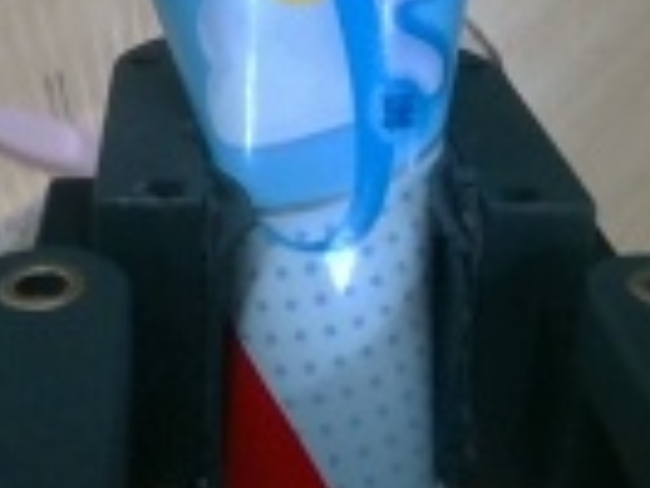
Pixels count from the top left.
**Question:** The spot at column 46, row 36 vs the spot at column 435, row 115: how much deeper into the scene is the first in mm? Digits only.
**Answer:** 154

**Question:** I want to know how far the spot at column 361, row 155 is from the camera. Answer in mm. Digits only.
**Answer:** 85

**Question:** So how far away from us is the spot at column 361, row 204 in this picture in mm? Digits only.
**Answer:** 85

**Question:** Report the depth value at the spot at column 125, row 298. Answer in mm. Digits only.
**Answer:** 73

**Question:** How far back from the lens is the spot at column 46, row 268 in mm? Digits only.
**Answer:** 76

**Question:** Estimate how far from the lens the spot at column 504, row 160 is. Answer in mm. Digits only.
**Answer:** 86

